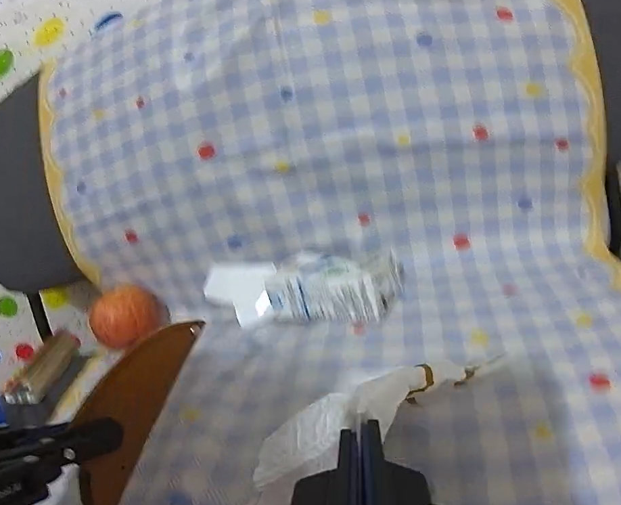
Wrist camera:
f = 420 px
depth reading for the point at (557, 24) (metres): 0.30
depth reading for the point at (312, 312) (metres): 0.35
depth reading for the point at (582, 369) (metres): 0.23
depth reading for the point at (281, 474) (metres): 0.15
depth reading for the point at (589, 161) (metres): 0.34
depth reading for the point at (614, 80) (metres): 0.30
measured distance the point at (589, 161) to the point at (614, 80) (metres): 0.09
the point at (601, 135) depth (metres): 0.32
